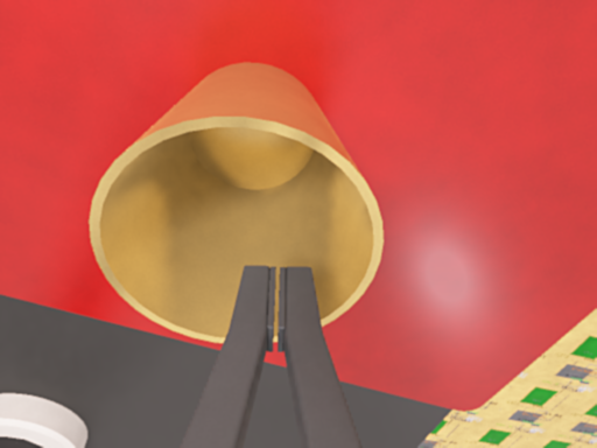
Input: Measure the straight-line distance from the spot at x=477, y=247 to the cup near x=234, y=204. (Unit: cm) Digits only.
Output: 13.9
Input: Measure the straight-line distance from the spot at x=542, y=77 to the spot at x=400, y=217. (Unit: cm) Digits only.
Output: 9.2
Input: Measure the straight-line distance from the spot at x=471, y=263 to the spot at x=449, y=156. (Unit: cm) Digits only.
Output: 7.4
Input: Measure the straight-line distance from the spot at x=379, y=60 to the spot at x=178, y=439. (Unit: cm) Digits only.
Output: 33.1
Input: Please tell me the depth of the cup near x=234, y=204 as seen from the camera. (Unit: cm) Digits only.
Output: 22.4
